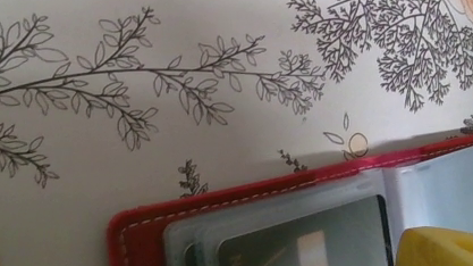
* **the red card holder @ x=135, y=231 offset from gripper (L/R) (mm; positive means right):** -18
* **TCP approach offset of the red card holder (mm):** 9
